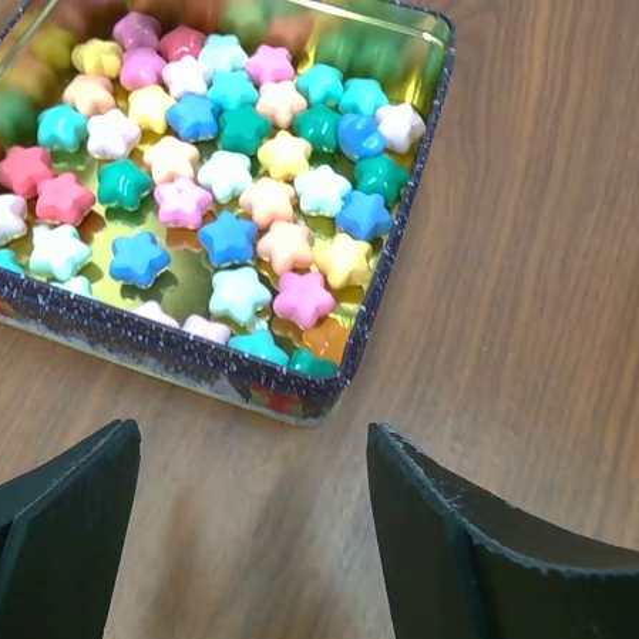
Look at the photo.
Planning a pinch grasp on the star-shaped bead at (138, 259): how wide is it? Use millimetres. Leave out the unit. 22
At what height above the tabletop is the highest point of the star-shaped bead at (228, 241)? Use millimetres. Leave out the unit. 20
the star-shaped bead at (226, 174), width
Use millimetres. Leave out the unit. 23
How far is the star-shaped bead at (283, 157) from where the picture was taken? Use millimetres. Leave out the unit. 240
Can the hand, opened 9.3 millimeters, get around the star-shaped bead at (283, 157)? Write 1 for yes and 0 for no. 0
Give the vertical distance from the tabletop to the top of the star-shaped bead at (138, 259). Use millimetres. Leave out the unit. 22
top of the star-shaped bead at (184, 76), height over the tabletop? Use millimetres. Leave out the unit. 19
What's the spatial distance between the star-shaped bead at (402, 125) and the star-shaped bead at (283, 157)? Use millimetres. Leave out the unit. 55
